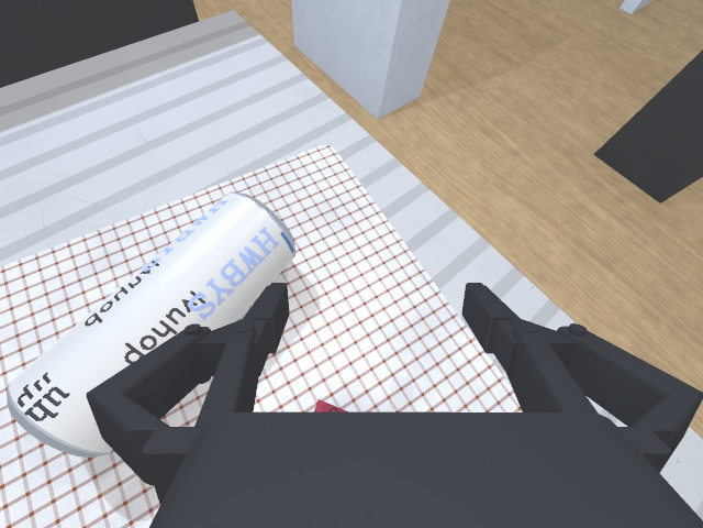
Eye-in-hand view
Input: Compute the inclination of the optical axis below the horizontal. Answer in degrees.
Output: 64
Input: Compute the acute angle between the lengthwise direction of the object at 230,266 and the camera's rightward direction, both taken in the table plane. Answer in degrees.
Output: 54
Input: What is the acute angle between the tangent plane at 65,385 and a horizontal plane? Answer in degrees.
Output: 8
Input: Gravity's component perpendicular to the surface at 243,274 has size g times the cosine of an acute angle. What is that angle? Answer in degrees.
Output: 51
